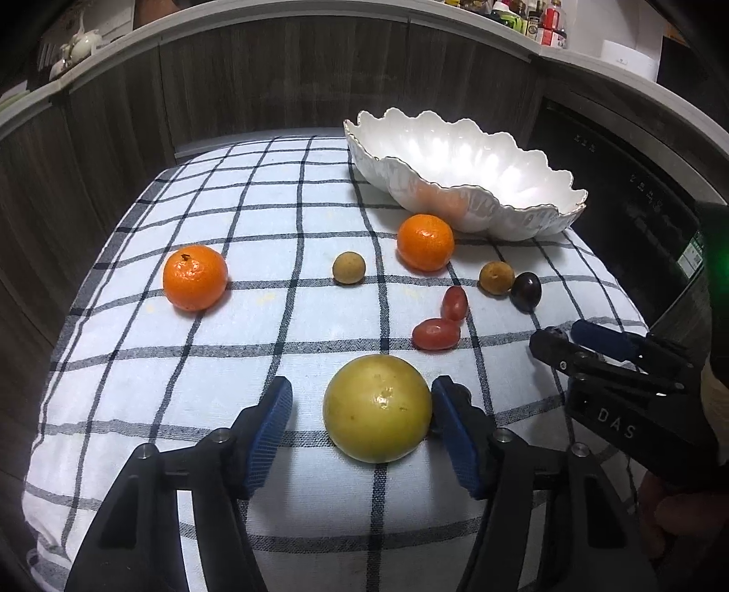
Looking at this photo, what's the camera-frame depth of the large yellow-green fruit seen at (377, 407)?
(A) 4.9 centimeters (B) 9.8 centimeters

(B)

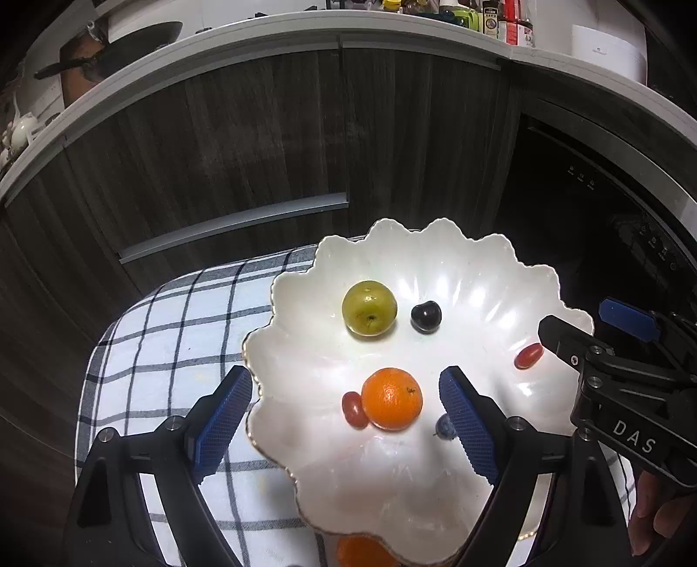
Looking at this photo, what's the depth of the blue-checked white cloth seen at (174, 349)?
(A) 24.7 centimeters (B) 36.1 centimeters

(A)

